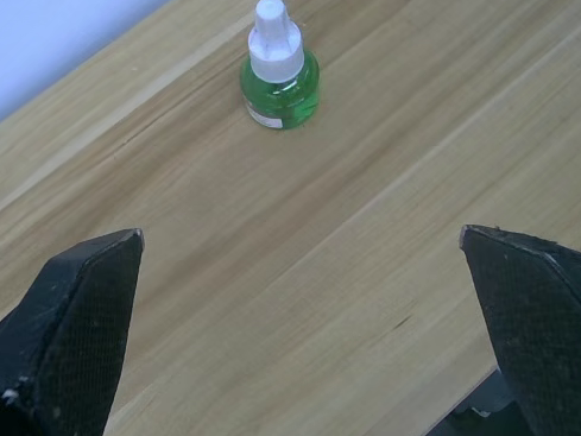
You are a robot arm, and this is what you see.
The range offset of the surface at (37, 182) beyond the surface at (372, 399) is 4 cm.
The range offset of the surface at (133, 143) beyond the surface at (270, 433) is 5 cm.
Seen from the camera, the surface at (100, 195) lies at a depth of 26 cm.
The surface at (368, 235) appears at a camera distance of 25 cm.
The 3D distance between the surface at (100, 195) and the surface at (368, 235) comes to 15 cm.
